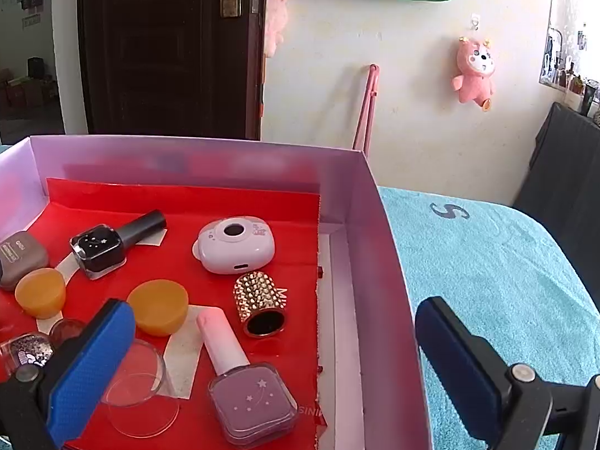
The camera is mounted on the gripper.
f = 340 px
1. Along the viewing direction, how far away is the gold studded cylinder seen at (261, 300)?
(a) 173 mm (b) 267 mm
a
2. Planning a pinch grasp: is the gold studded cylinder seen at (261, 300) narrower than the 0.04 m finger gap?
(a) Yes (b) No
a
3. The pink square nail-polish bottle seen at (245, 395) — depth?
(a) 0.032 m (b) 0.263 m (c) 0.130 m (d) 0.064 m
c
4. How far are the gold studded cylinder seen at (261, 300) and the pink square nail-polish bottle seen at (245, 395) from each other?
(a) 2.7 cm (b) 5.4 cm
b
